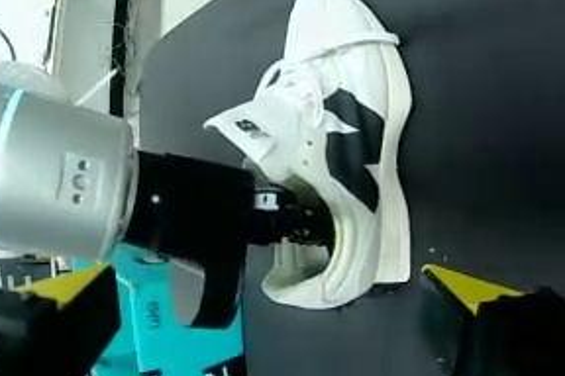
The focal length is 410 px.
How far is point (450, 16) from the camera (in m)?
0.31
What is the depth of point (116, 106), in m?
3.33
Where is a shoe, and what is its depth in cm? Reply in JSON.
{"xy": [320, 128], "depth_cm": 32.2}
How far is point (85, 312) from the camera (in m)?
0.08
